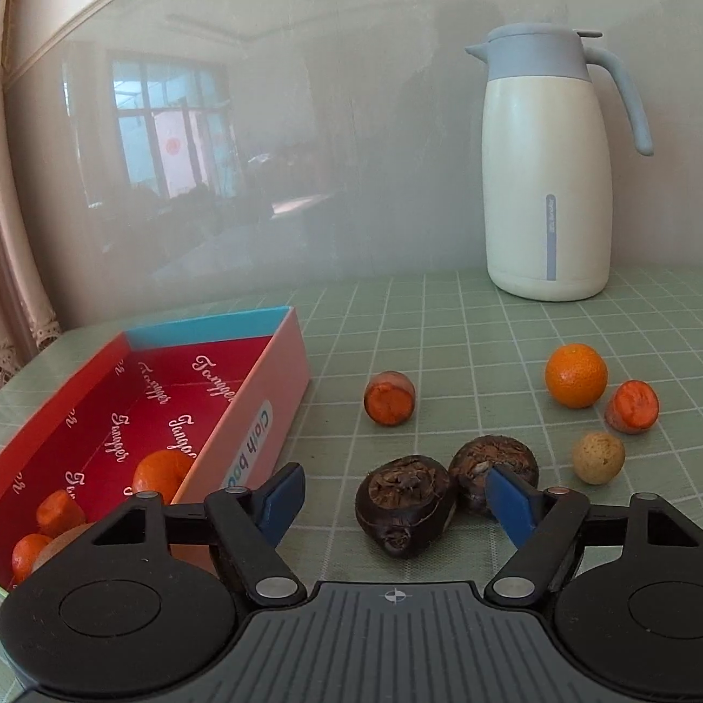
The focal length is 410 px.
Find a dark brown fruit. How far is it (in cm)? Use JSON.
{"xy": [405, 506], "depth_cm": 15.7}
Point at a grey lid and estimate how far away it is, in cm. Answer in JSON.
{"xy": [537, 56], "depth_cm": 24.7}
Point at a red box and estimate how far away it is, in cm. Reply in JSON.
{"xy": [93, 411], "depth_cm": 24.7}
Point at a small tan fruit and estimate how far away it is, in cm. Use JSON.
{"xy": [599, 457], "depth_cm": 16.5}
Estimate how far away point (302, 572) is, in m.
0.161
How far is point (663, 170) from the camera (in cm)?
37.0
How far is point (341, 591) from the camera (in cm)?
6.0
